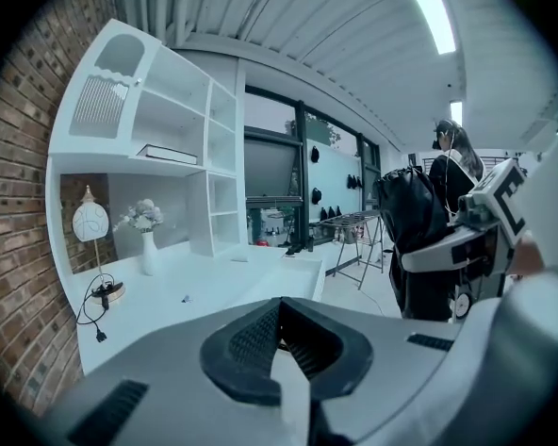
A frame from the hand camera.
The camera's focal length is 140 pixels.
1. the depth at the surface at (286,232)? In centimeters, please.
205.8 cm.
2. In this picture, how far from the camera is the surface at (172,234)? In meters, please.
0.784 m.
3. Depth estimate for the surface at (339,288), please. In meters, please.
1.592 m.
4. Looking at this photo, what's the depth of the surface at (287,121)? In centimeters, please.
175.5 cm.
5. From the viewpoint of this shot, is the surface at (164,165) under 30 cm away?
No.
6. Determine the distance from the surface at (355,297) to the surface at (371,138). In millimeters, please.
3375 mm.
